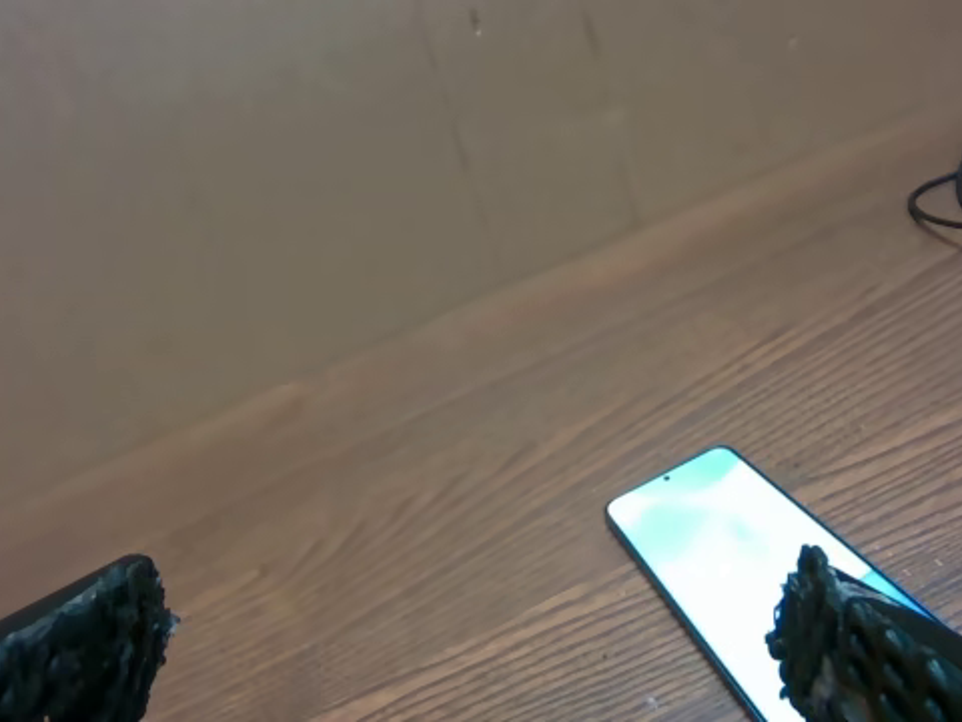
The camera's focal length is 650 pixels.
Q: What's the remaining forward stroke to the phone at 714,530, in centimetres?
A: 16.2
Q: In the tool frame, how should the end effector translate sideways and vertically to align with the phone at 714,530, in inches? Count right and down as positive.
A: [+4.2, +5.0]
